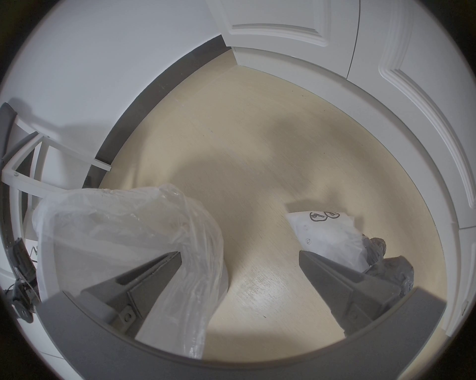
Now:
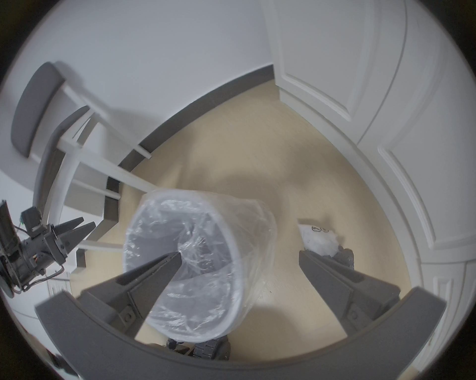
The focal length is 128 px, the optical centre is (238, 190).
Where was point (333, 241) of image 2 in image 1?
[350, 231]
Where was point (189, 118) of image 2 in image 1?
[141, 113]
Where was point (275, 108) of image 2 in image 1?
[232, 74]
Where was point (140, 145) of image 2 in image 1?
[96, 158]
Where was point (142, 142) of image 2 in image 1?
[98, 155]
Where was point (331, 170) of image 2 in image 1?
[320, 124]
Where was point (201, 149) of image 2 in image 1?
[153, 142]
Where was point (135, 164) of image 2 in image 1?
[99, 182]
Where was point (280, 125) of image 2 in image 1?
[240, 88]
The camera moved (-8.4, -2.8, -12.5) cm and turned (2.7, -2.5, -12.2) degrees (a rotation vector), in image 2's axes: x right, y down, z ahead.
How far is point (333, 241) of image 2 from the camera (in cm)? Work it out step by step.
Match in image 1: (350, 231)
Lens distortion: too large to triangulate
Depth by eye ≈ 24.6 cm
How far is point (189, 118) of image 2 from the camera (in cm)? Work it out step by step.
Match in image 1: (141, 113)
Lens distortion: too large to triangulate
Depth by eye ≈ 60.3 cm
